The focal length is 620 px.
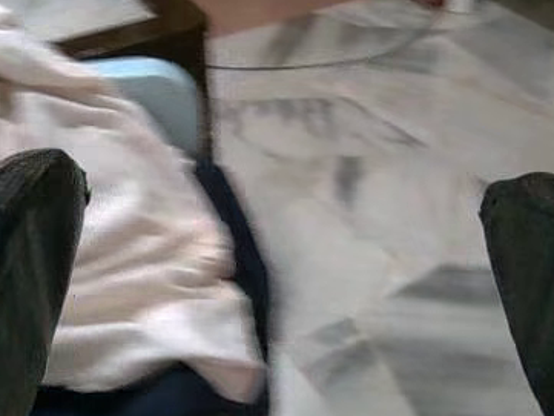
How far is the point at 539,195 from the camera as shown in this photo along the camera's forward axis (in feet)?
0.291

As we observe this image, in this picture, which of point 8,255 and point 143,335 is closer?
point 8,255

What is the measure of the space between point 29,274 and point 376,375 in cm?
95.1

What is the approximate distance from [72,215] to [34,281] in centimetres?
1.9

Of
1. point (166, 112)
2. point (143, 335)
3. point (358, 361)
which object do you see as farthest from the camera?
point (358, 361)

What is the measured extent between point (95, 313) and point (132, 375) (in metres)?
0.037

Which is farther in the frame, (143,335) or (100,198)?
(100,198)

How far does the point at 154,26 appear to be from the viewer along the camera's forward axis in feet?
2.860

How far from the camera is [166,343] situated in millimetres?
251

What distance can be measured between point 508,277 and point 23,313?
7.0 cm

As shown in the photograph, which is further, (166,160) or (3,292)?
(166,160)

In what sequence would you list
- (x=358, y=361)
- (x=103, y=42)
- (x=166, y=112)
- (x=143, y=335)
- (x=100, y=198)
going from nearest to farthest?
(x=143, y=335)
(x=100, y=198)
(x=166, y=112)
(x=103, y=42)
(x=358, y=361)

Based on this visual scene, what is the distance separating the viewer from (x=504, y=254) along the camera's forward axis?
0.099 meters

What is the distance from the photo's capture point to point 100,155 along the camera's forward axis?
12.88 inches

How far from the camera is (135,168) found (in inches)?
13.18

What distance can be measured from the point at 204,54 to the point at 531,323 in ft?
2.808

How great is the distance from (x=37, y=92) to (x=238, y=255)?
5.74 inches

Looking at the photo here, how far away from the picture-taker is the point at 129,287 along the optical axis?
27.9 cm

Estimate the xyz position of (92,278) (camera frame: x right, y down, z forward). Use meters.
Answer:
(-0.085, 0.033, 0.286)

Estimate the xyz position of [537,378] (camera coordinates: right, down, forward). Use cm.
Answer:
(3.6, 2.4, 8.9)

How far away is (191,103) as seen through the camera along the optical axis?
0.415 meters

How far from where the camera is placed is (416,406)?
943mm

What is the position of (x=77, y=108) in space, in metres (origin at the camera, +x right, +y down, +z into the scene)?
(-0.109, -0.054, 0.331)
